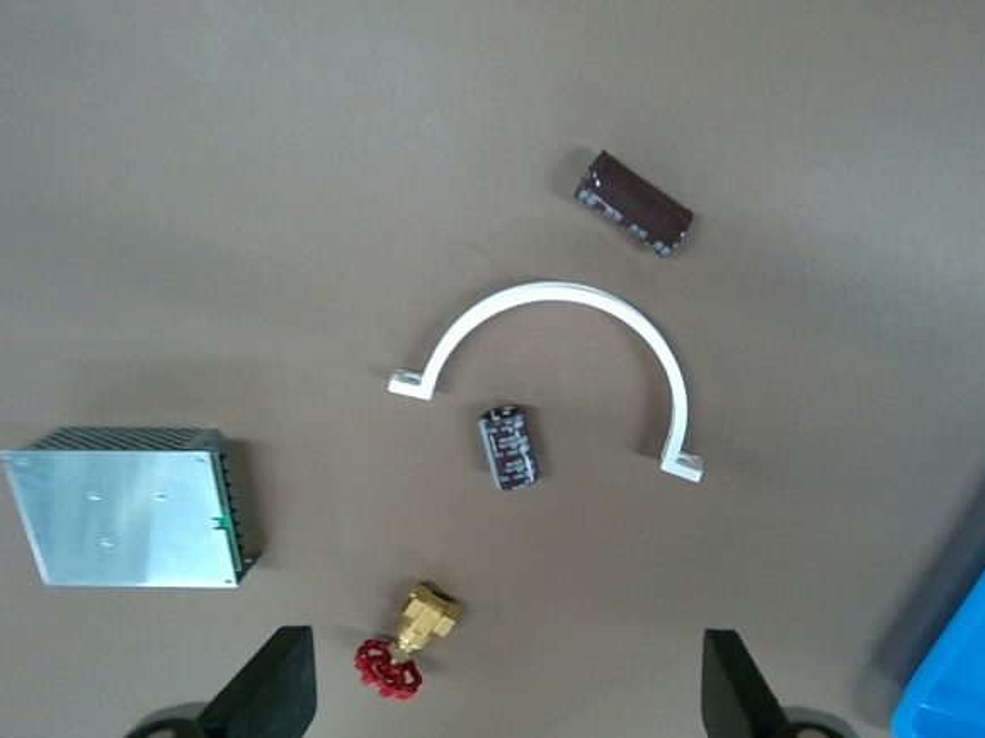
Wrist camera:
- Which direction, left or right, must x grow across the image so that the dark brown electrolytic capacitor near 609,187 gets a larger x than the white curved strip near 414,383?
- right
- If a rail moved the gripper sideways until it reached the dark brown electrolytic capacitor near 609,187, would it carry the gripper right or left in the camera image?
- right
